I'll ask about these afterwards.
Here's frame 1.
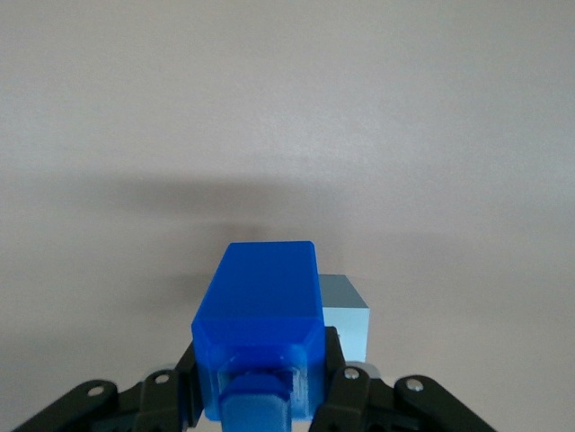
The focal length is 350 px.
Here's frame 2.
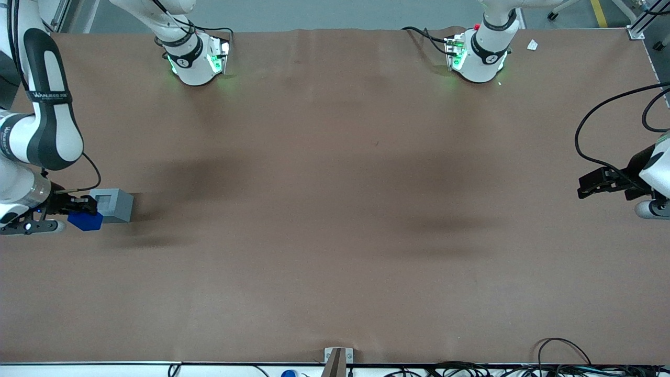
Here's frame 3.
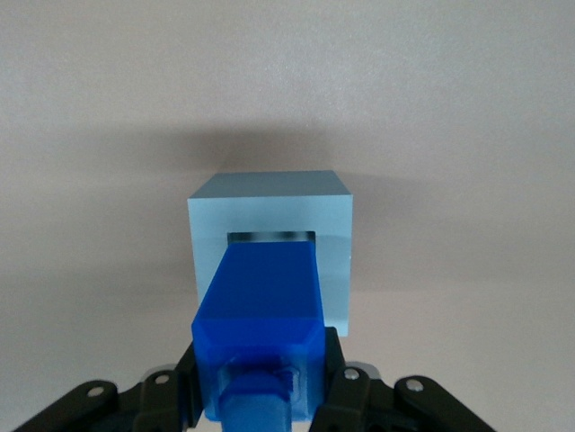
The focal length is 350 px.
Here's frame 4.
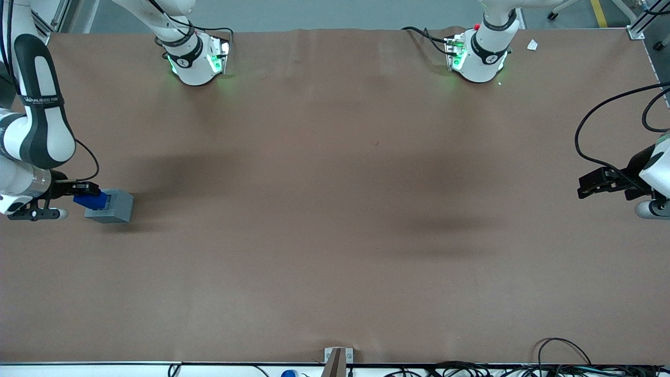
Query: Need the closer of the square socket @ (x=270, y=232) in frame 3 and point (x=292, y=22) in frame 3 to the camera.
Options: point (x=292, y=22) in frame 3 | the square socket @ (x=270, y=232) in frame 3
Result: the square socket @ (x=270, y=232) in frame 3
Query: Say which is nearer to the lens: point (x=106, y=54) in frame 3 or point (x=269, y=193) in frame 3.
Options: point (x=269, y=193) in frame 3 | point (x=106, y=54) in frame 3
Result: point (x=269, y=193) in frame 3
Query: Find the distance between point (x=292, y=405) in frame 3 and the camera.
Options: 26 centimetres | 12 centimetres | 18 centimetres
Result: 12 centimetres
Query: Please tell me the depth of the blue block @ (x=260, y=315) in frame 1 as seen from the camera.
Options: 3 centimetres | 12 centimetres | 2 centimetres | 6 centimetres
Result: 12 centimetres
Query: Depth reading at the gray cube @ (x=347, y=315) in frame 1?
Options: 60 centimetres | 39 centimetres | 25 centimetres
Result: 25 centimetres
